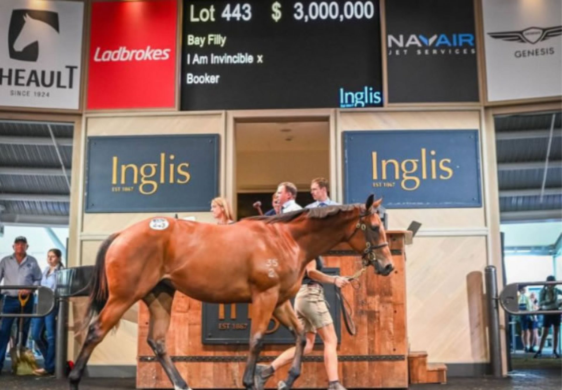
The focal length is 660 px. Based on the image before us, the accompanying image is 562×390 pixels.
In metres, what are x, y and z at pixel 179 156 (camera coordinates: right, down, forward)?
(-1.18, -0.45, 7.61)

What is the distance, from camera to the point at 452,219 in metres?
7.39

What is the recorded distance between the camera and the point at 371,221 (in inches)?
188

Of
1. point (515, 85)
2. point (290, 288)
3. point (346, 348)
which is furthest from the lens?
point (515, 85)

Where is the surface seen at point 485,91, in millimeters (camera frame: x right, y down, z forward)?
(2343, -1186, 7535)

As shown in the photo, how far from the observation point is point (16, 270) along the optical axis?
7844 millimetres

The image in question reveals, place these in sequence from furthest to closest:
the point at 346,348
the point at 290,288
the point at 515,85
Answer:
the point at 515,85 → the point at 346,348 → the point at 290,288

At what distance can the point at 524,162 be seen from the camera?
8422mm

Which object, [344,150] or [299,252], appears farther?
[344,150]

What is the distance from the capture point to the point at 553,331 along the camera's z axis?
960 centimetres

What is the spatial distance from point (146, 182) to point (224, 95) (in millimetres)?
1373

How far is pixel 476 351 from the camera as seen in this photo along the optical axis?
7.14 metres

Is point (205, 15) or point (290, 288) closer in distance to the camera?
point (290, 288)

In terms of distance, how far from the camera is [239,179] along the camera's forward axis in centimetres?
1180

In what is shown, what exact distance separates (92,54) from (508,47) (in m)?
4.87

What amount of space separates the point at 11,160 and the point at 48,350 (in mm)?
3255

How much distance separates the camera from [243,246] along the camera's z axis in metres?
4.72

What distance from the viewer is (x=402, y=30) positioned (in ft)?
25.3

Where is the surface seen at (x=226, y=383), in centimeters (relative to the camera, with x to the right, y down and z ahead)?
(-47, 160, 559)

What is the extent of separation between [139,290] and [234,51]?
406 centimetres

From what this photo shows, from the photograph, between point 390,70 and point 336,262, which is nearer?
point 336,262

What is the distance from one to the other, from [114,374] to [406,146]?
4145 millimetres

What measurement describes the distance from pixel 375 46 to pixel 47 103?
12.9ft
